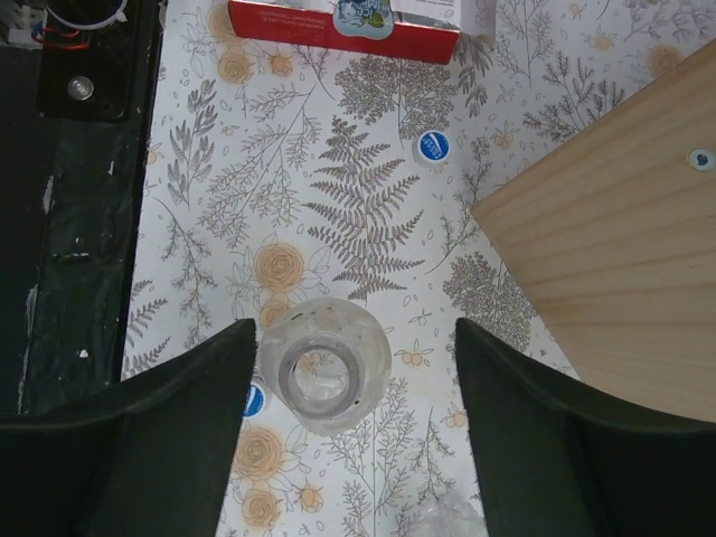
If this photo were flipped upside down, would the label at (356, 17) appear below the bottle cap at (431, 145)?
Yes
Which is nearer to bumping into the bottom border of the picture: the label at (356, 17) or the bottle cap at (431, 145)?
The bottle cap
